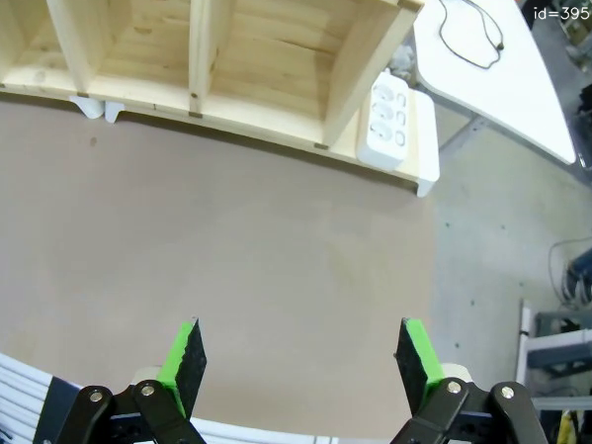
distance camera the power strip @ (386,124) 529 mm
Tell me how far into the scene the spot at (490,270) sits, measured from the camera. 1739 mm
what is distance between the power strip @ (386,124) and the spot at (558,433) 1851 mm
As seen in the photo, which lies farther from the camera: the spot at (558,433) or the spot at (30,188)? the spot at (558,433)
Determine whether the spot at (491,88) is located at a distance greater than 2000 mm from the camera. nope
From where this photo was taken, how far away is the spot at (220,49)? 488 mm
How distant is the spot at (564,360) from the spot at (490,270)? 667 mm
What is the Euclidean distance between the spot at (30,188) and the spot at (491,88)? 1073 mm
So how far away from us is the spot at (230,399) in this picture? 428 mm
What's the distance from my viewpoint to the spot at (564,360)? 1370 mm
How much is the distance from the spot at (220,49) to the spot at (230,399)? 499 mm
